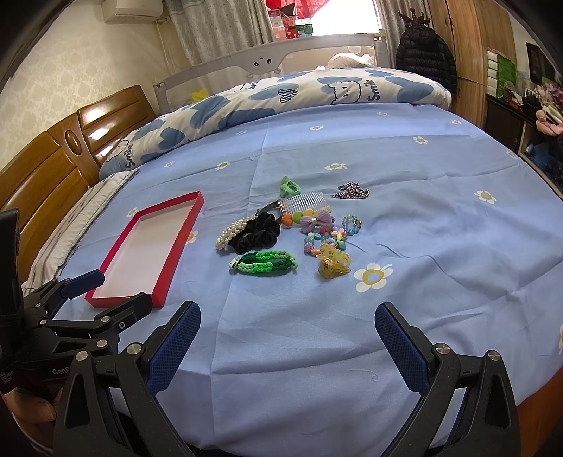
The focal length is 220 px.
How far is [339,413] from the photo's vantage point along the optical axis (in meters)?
0.141

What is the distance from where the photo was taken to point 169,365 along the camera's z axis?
71 mm

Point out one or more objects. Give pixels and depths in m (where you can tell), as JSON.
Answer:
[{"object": "green braided band", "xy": [266, 264]}, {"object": "clear comb", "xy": [306, 202]}, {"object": "black scrunchie", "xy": [255, 234], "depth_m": 0.321}, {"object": "empty red box", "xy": [183, 225], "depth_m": 0.365}, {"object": "dark chain", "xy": [352, 192]}, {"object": "purple bow", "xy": [317, 220], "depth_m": 0.303}]

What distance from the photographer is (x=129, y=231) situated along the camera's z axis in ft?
1.453

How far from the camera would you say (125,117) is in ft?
3.586

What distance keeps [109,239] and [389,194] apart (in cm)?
69.8

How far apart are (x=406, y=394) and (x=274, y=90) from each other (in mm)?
1099

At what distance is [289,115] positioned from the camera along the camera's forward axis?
2.673ft

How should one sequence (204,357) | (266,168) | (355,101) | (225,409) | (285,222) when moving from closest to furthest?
(225,409), (204,357), (285,222), (266,168), (355,101)

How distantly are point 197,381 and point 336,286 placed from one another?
0.619ft

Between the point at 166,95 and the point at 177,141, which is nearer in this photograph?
the point at 177,141

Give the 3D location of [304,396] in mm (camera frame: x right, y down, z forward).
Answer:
(17, 138, 158)

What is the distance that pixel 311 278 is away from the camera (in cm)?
25.9

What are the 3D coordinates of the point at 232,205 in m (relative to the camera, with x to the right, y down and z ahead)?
(-0.108, -0.073, 0.426)

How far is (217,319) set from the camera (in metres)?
0.234

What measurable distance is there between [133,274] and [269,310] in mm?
292

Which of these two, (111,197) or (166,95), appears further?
(166,95)

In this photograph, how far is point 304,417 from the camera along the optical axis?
14.4 centimetres
